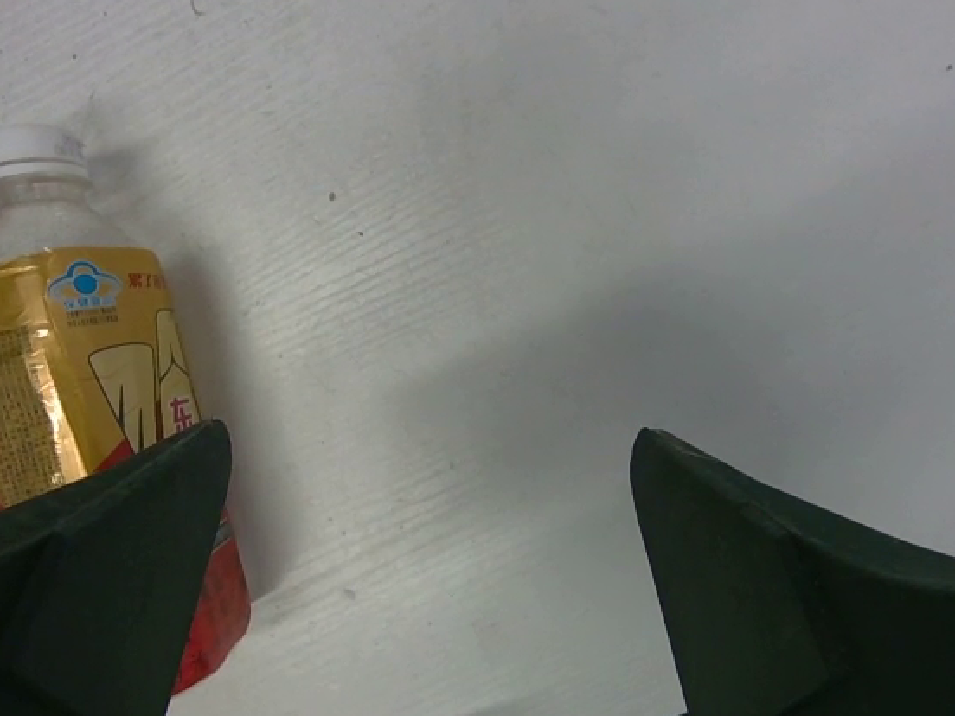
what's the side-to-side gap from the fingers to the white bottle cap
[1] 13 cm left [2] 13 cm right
1

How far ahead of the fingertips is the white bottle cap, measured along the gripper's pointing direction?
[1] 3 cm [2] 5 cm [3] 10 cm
3

